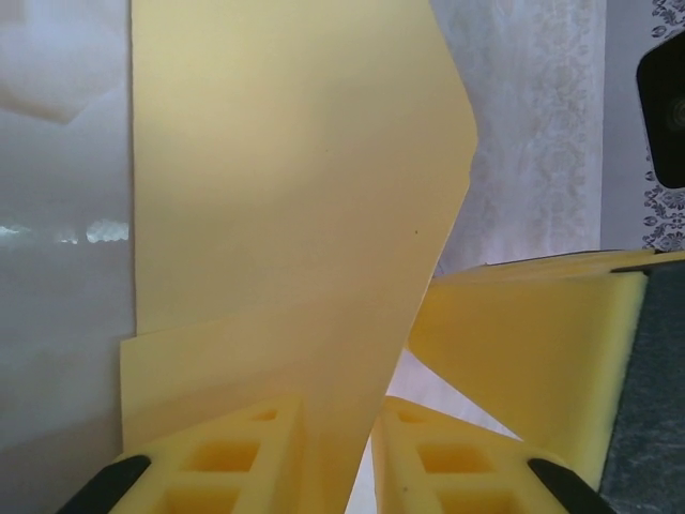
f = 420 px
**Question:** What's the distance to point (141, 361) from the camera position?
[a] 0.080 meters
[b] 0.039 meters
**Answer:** a

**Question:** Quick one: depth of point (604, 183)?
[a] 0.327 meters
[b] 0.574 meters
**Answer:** b

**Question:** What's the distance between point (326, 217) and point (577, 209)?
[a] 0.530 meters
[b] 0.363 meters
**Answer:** b

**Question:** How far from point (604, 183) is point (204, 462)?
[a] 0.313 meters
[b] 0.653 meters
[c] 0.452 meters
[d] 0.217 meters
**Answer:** b

